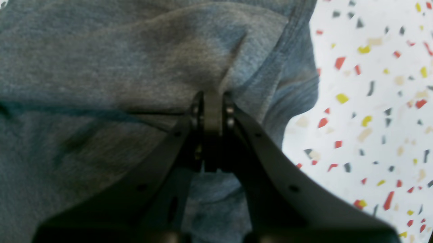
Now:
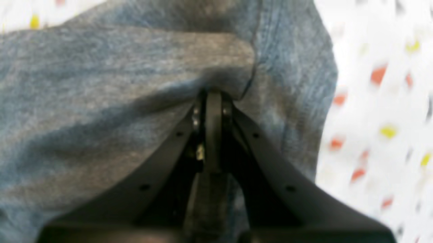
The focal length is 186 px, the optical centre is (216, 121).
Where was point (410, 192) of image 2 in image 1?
[349, 152]
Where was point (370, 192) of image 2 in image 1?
[326, 148]
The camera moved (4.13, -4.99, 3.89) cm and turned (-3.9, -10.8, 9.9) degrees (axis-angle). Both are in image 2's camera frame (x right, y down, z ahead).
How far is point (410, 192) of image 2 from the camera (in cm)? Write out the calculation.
Match in image 1: (349, 152)
Lens distortion: small
Without the rotation = (349, 152) rotated by (3.9, 10.8, -9.9) degrees = (413, 113)
Disparity in y = 113 − 192 = -79 px
Pixels from centre = 113 − 121 = -8 px
Depth = (focal length × move down − pixels from centre × move ahead) ÷ disparity = (186 × (-4.99) − (-8) × 3.89) ÷ (-79) = (-928.14 − (-31.12)) ÷ (-79) = -897.02 ÷ (-79) = 11.4 cm
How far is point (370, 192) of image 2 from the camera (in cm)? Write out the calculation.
Match in image 1: (326, 148)
Lens distortion: small
Without the rotation = (326, 148) rotated by (3.9, 10.8, -9.9) degrees = (382, 113)
Disparity in y = 113 − 192 = -79 px
Pixels from centre = 113 − 121 = -8 px
Depth = (focal length × move down − pixels from centre × move ahead) ÷ disparity = (186 × (-4.99) − (-8) × 3.89) ÷ (-79) = (-928.14 − (-31.12)) ÷ (-79) = -897.02 ÷ (-79) = 11.4 cm
